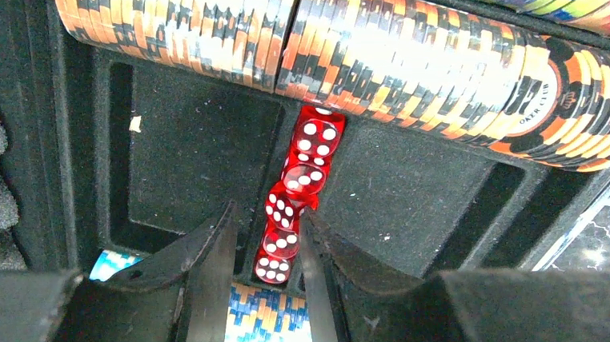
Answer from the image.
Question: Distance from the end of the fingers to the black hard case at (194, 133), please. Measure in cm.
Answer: around 4.8 centimetres

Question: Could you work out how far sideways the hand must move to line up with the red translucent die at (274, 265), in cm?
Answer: right 0.4 centimetres

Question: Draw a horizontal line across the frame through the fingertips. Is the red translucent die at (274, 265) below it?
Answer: yes

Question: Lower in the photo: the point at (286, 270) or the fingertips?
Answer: the point at (286, 270)

